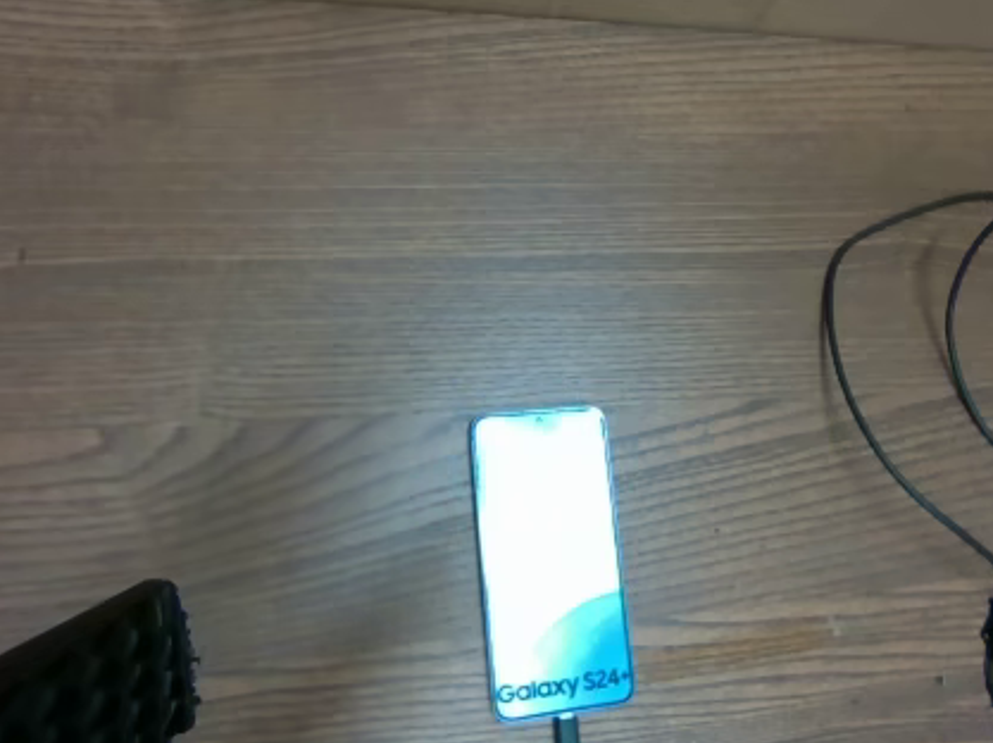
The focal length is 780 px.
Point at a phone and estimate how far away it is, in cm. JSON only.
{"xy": [548, 541], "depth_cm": 41.6}
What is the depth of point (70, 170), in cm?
41.1
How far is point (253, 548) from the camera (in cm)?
38.9
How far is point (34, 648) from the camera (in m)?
0.074
